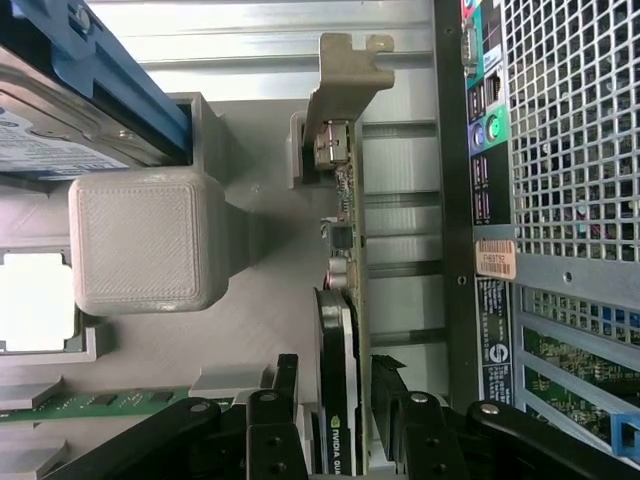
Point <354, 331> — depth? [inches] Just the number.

5.6

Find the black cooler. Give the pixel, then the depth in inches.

<332, 401>, 5.6 inches

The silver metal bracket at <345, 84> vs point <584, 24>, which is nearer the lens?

silver metal bracket at <345, 84>

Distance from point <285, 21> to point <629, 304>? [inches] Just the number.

8.3

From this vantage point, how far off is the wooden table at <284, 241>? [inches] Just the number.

not visible

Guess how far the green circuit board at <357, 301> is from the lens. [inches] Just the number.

5.6

